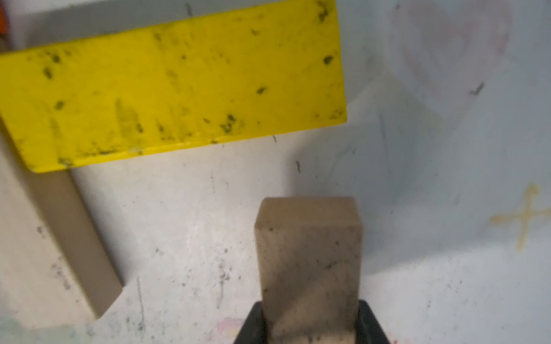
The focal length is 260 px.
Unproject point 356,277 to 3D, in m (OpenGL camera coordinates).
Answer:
(0.023, -0.027, -0.073)

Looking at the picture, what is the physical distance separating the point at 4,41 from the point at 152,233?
6.8 centimetres

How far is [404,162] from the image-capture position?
3.40 inches

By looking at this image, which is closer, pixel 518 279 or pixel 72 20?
pixel 72 20

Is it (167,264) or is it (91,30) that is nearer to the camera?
(91,30)

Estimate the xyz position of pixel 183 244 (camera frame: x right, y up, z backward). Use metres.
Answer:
(-0.034, -0.025, -0.106)

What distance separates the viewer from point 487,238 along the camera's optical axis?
0.308 feet

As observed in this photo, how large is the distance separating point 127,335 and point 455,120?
15.6cm

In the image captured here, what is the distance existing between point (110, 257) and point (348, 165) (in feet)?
0.316

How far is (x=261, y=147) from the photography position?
89 millimetres

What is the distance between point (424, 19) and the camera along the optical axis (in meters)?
0.070

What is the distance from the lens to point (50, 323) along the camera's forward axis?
0.105m

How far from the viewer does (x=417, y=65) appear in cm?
7.5

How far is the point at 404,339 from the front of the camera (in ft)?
0.380

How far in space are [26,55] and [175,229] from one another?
0.203 ft

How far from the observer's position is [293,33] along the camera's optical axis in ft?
0.212

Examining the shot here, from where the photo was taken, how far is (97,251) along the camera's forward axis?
10.4cm

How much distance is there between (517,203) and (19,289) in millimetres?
175

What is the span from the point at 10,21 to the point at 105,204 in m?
0.056

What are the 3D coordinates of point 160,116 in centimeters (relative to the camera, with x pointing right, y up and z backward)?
(-3.1, 1.4, -7.6)
